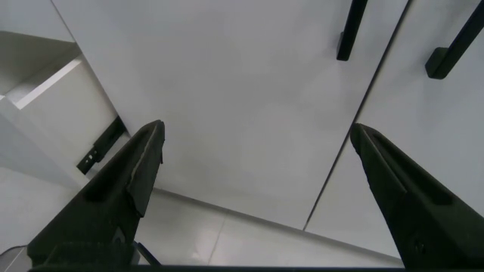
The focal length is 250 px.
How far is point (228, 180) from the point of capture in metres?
0.526

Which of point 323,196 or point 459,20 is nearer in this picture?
point 459,20

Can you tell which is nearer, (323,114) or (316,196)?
(323,114)

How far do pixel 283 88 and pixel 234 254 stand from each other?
53.7cm

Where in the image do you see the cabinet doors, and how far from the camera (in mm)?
(227, 91), 341 mm

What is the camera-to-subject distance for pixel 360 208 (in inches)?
17.23

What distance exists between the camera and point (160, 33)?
30.2 cm

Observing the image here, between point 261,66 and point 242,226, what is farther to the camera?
point 242,226

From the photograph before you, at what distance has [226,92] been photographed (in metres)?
0.343

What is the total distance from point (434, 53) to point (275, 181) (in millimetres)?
314

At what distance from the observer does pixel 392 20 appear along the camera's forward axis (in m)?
0.210

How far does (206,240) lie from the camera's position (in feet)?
2.290

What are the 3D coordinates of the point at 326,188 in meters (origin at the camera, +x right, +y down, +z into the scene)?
(0.144, 0.089, 0.423)

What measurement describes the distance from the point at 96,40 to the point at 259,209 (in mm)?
456

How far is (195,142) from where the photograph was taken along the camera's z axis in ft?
1.549

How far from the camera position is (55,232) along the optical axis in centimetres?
6.4

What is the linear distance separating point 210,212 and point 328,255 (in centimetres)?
34.4

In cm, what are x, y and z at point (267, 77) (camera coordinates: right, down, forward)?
(3.2, -7.0, 29.7)
